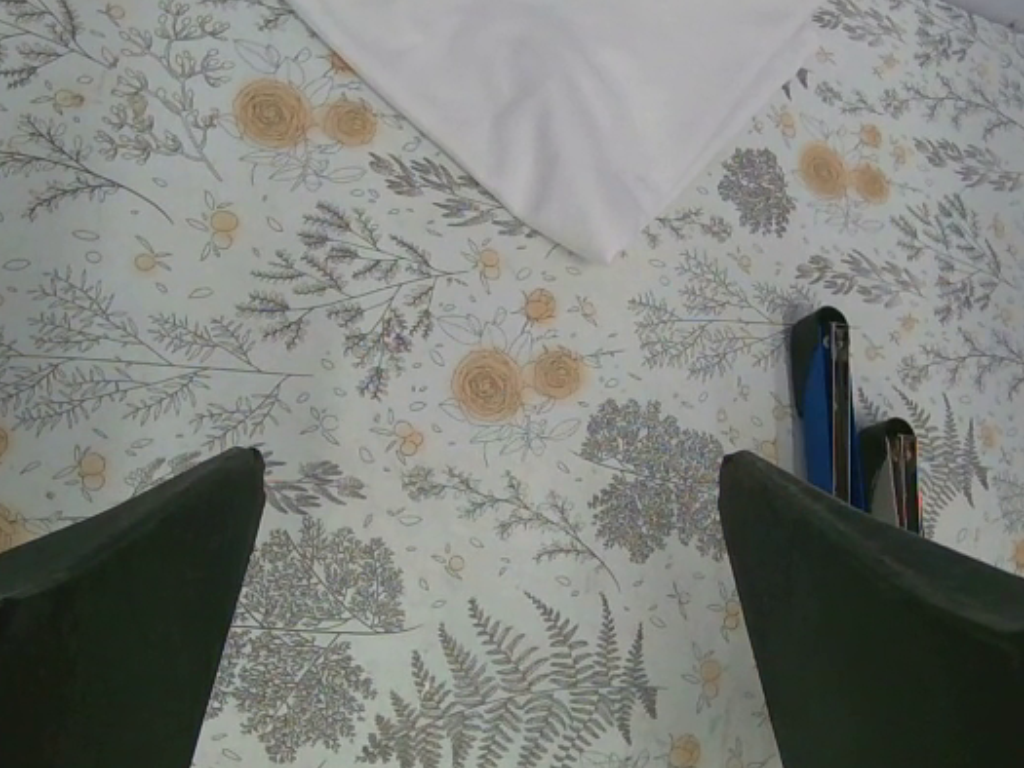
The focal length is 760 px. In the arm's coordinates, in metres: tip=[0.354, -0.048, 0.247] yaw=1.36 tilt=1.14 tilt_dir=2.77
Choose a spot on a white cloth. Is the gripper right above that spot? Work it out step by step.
White cloth: at (582, 41)
Spot straight below the gripper: (335, 515)
Error right in the image ≈ 0.130 m
Error up in the image ≈ 0.278 m
Image right, in the arm's axes = (cos(yaw), sin(yaw)) = (cos(1.36), sin(1.36)) = (0.209, 0.978)
Image up, in the arm's axes = (-sin(yaw), cos(yaw)) = (-0.978, 0.209)
Move = error right · image right + error up · image up = 0.130 · (0.209, 0.978) + 0.278 · (-0.978, 0.209) = (-0.245, 0.185) m
New position = tip + move = (0.354, -0.048) + (-0.245, 0.185) = (0.109, 0.137) m
Distance to move = √((-0.245)² + 0.185²) = 0.307 m
Lined up (within 0.02 m)? 0.307 ≥ 0.02, so no
